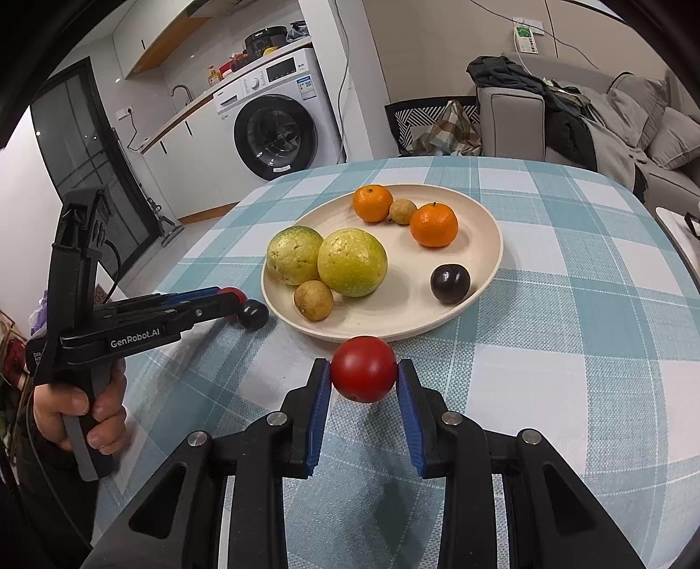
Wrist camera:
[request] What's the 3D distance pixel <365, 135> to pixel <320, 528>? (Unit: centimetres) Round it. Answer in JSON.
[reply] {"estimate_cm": 125}
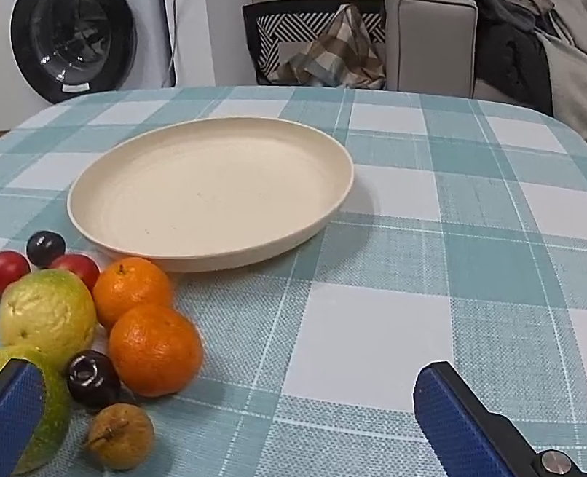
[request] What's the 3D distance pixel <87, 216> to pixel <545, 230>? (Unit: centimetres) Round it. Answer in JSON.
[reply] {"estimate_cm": 31}
